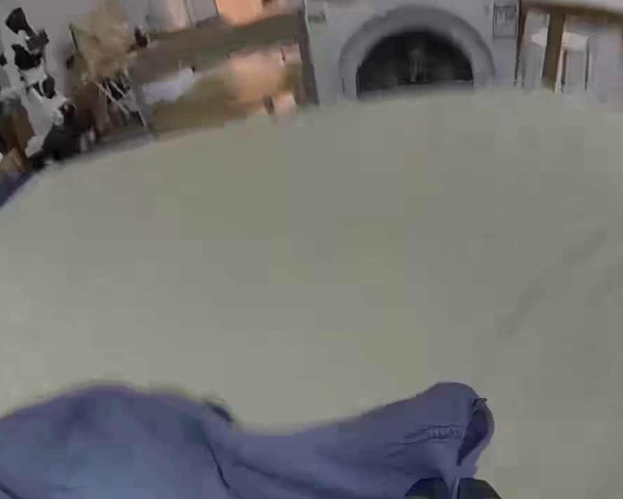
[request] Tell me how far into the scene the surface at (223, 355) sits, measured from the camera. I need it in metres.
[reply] About 0.320 m
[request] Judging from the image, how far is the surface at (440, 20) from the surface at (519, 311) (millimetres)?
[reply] About 989 mm
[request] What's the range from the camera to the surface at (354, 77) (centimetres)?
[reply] About 114.7 cm
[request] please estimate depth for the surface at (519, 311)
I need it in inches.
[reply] About 10.7 in
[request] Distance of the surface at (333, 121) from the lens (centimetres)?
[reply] About 67.5 cm
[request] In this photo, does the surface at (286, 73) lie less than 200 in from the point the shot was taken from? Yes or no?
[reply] Yes
